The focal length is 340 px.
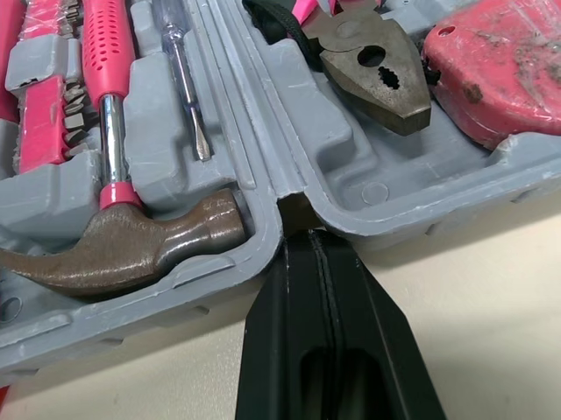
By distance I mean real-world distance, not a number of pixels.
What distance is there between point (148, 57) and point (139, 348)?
0.344 ft

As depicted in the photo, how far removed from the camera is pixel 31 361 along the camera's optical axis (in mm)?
82

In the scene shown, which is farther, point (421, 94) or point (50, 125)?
point (50, 125)

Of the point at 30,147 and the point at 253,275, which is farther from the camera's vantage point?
the point at 30,147

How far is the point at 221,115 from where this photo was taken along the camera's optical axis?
10.6cm

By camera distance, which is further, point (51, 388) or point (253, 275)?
point (51, 388)

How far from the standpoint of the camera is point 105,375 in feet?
0.334

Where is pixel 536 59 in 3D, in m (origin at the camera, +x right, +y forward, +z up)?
(0.068, 0.090, 0.040)

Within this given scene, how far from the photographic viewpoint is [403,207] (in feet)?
0.260

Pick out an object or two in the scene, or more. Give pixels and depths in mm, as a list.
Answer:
- hammer (131, 245): 87 mm

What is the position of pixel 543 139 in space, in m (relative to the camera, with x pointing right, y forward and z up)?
(0.062, 0.080, 0.017)

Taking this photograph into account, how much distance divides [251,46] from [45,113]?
8.1 cm

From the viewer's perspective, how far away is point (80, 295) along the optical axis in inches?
3.52

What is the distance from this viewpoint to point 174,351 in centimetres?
10.1

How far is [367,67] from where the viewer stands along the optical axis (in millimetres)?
103

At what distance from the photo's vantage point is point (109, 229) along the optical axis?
0.307 ft

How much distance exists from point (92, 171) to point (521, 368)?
13.1cm

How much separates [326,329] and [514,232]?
7.2 centimetres
